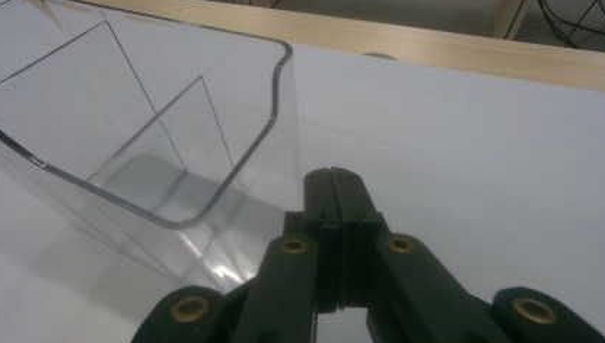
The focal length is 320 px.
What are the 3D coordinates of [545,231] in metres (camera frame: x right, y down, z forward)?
(0.127, 0.031, 0.165)

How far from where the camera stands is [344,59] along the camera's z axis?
273mm

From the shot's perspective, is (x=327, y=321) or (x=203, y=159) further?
(x=203, y=159)

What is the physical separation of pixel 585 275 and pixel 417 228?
7.7 centimetres

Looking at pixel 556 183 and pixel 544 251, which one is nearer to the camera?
pixel 544 251

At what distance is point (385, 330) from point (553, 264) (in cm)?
13.7

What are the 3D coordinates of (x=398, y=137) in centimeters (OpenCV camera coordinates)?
(6.4, -2.2, 21.1)

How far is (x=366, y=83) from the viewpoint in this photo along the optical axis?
9.82 inches

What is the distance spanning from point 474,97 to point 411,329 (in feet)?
0.740

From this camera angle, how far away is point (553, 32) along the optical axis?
1434mm

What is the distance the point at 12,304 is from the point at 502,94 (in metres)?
0.325

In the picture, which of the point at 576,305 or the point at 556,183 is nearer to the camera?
the point at 576,305

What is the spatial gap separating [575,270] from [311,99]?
0.184 metres

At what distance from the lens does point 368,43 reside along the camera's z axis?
32.6cm

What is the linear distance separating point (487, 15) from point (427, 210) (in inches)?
77.85

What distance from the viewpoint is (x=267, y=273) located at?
0.061 m

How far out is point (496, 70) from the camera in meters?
0.292

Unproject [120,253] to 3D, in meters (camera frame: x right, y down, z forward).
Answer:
(-0.098, 0.044, 0.168)

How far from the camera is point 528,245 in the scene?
0.160 meters

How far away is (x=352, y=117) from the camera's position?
0.226 metres

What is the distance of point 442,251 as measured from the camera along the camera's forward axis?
0.160m

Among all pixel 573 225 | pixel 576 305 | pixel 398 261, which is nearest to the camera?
pixel 398 261

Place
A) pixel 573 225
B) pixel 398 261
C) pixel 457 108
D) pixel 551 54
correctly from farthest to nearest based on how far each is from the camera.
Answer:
1. pixel 551 54
2. pixel 457 108
3. pixel 573 225
4. pixel 398 261
